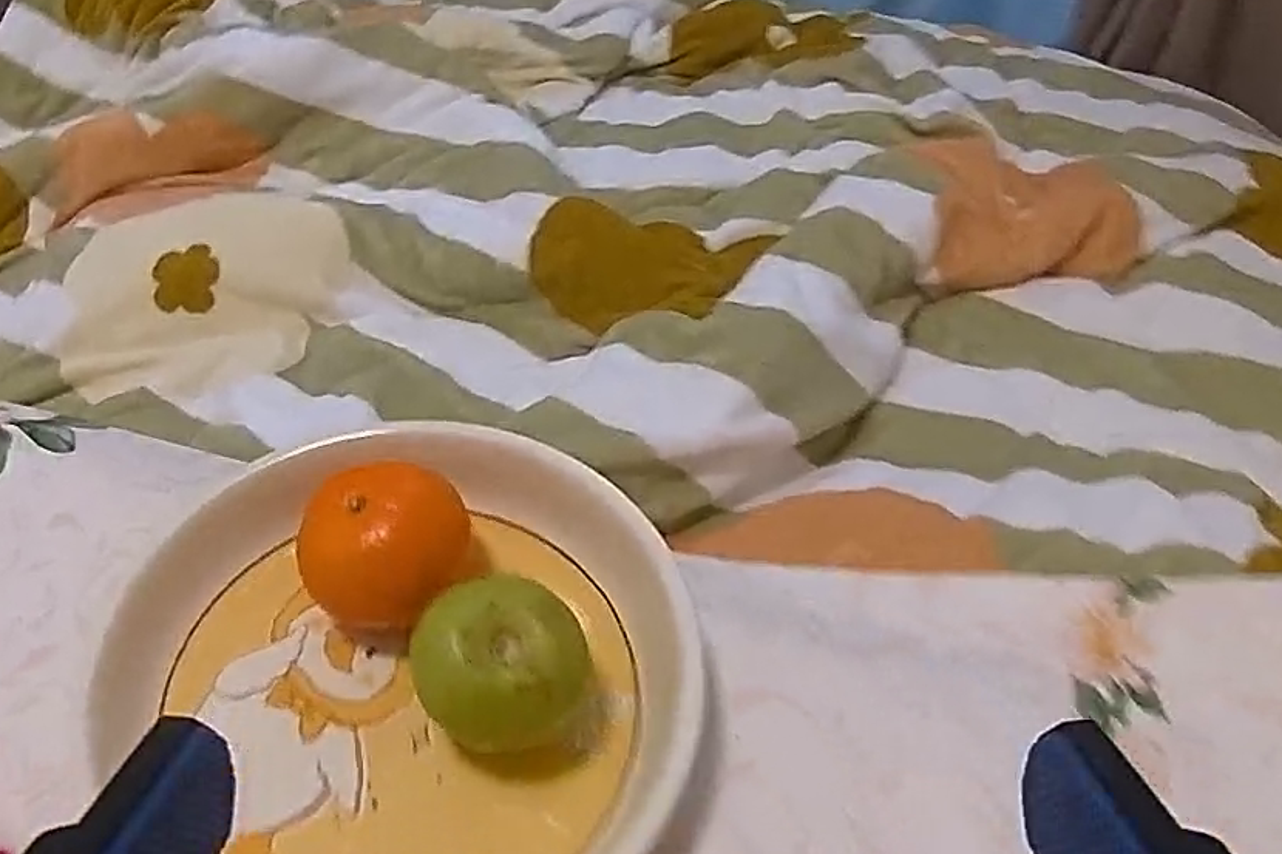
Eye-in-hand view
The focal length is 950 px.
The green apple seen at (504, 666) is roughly 50 mm across.
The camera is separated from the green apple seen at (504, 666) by 256 mm.
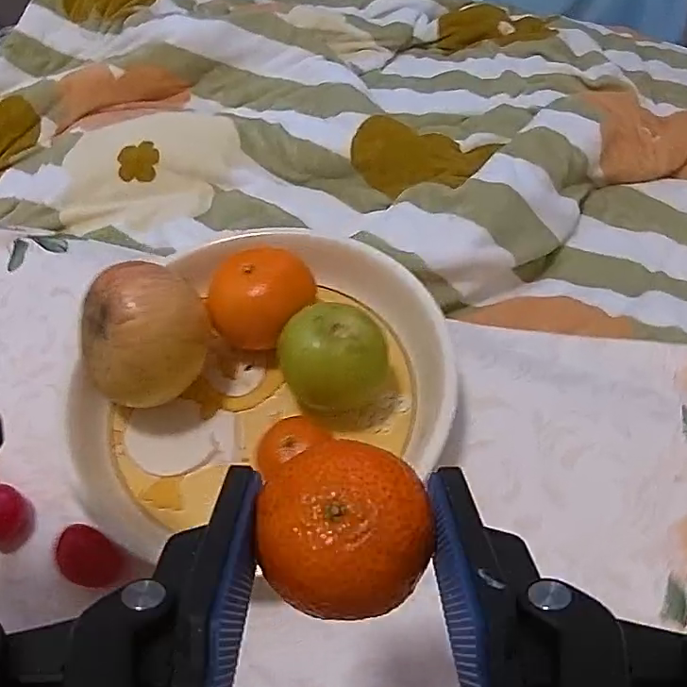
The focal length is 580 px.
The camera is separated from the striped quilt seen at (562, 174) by 621 mm.
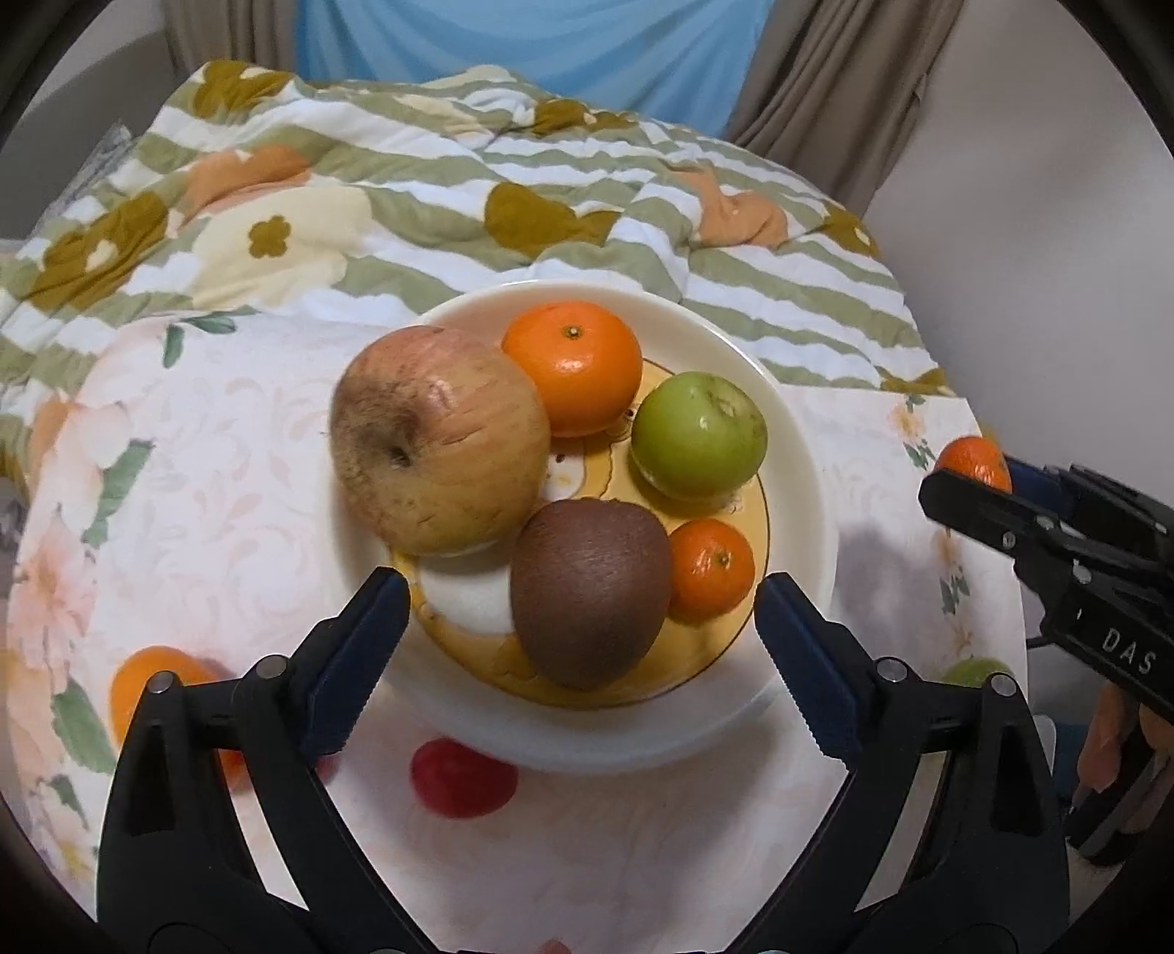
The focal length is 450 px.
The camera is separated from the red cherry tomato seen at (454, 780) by 106 mm.
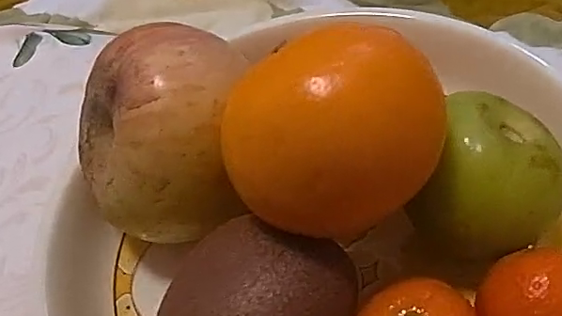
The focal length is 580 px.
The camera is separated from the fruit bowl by 198 mm.
